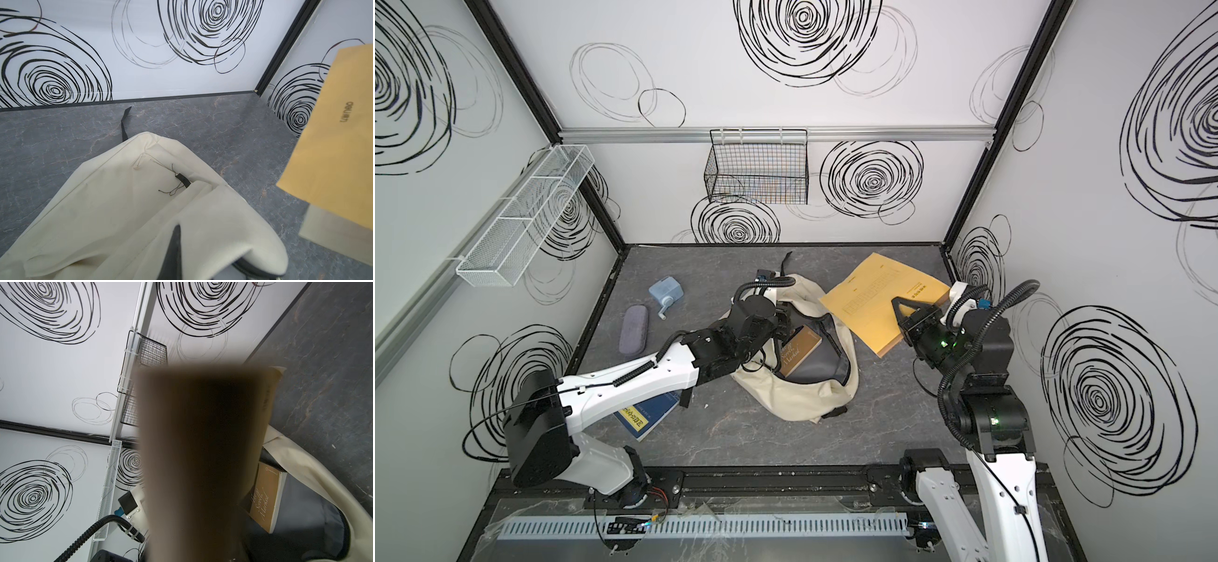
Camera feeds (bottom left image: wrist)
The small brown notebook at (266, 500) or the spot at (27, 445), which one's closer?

small brown notebook at (266, 500)

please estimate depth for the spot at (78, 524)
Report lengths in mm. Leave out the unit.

698

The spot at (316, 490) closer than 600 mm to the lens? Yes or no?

yes

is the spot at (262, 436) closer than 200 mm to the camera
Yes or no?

yes

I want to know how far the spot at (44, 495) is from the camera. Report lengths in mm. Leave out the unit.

699

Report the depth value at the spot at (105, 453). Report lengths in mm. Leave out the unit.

924

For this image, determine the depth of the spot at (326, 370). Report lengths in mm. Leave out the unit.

365

